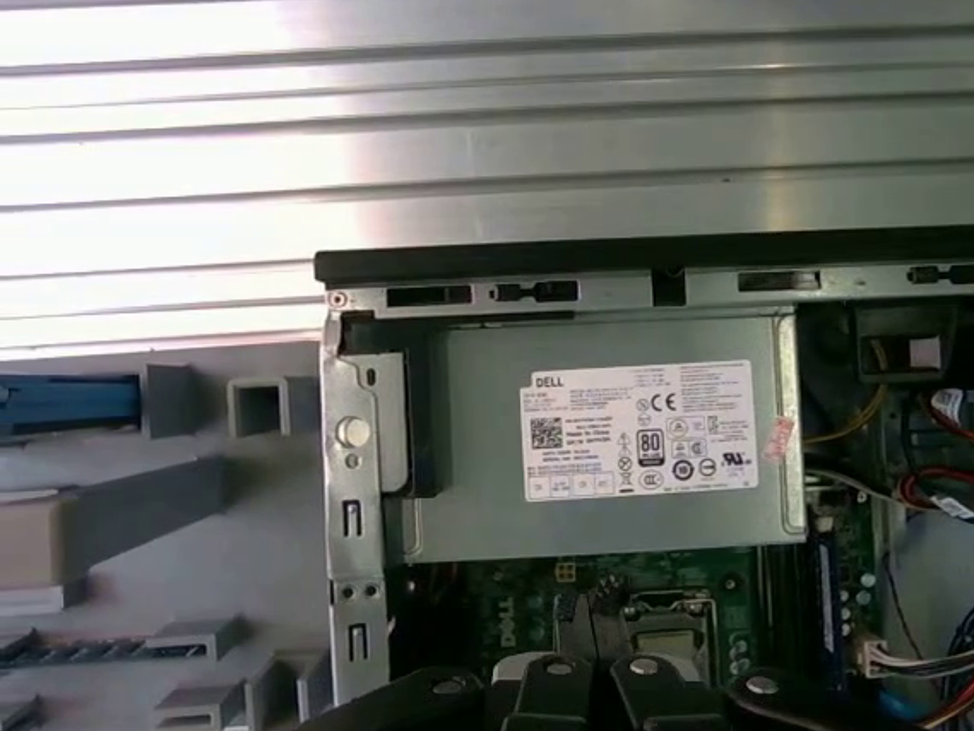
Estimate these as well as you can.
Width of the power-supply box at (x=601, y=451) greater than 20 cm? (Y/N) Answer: N.
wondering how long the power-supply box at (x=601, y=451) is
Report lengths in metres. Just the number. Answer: 0.115
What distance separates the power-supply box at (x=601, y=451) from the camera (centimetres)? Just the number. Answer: 22.2
